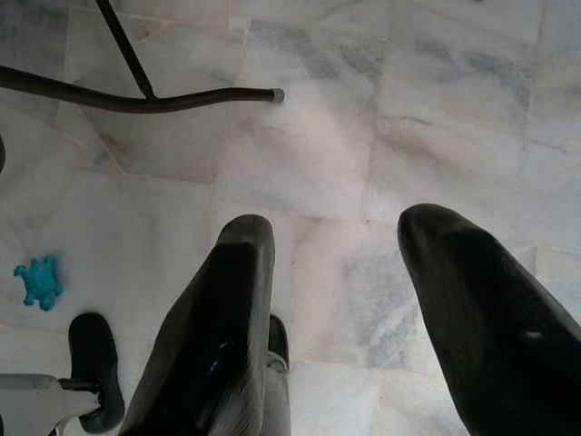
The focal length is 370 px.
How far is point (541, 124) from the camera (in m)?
0.70
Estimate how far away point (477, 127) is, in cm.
70.0
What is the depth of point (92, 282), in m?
0.64
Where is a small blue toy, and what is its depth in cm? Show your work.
Position in the image: (39, 282)
Endpoints: (33, 258), (47, 310)
Apparent size = √((47 - 33)² + (310 - 258)²) = 54 px
Physical size ≈ 9.4 cm
Depth = focal length × physical size / apparent size = 370 × 9.4 / 54 = 64.4 cm
